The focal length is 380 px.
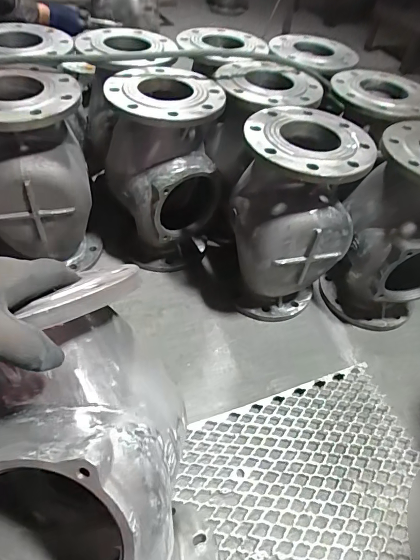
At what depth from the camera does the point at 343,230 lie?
65.7 cm

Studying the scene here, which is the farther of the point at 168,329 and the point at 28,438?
the point at 168,329

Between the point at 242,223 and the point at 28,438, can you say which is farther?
the point at 242,223

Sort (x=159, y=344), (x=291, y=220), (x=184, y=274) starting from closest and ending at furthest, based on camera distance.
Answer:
(x=291, y=220) → (x=159, y=344) → (x=184, y=274)

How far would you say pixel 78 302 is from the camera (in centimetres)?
30.3

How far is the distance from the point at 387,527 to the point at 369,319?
1.280 feet

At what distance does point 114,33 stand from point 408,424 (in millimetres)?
970

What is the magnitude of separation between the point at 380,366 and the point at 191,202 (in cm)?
53.6

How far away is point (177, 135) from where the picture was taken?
682mm

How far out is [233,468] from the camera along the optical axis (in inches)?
24.32

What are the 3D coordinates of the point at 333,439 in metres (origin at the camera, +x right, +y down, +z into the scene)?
(0.214, 0.275, 0.665)

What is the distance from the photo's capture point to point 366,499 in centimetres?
61.1

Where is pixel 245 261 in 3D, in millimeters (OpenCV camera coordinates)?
(67, -36, 726)

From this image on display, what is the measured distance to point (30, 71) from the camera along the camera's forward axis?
0.67 m

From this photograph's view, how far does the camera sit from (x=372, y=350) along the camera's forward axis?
79.7 cm

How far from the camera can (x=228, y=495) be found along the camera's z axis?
1.948 feet

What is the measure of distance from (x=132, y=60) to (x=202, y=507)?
30.97 inches

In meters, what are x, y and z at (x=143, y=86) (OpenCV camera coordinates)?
(-0.119, -0.348, 0.690)

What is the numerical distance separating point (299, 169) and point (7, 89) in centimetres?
50.8

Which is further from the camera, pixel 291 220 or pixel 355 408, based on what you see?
pixel 355 408

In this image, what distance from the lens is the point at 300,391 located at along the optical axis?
0.71 m

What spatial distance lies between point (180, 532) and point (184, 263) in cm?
54.8

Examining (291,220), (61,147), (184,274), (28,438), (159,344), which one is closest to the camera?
(28,438)
